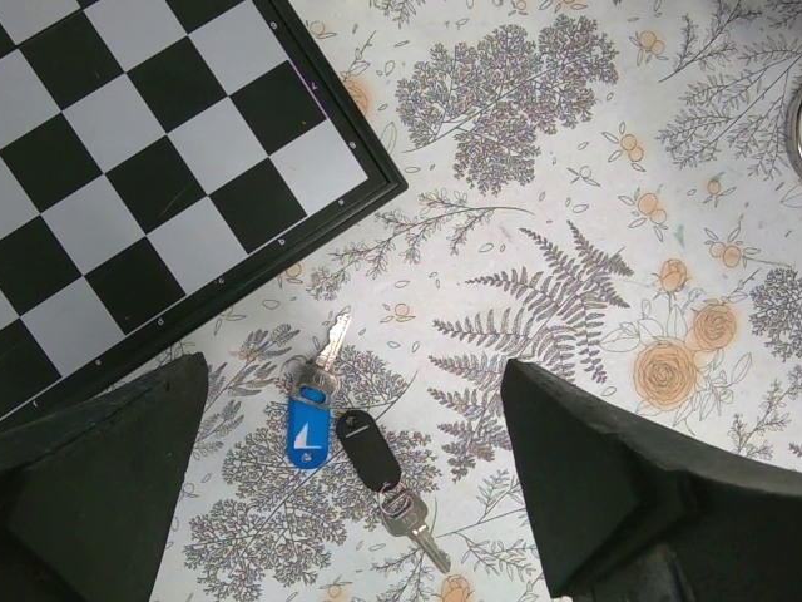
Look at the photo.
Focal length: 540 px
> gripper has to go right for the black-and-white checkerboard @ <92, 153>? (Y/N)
N
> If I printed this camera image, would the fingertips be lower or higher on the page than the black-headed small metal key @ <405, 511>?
higher
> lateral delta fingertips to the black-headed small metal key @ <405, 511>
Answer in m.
0.028 m to the right
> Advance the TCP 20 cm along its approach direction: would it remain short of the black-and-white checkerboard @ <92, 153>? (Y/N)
N
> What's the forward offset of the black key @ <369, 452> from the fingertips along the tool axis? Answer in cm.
4.5 cm
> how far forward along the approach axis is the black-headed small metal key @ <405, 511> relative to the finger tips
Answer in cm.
2.2 cm
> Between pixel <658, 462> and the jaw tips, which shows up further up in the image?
the jaw tips
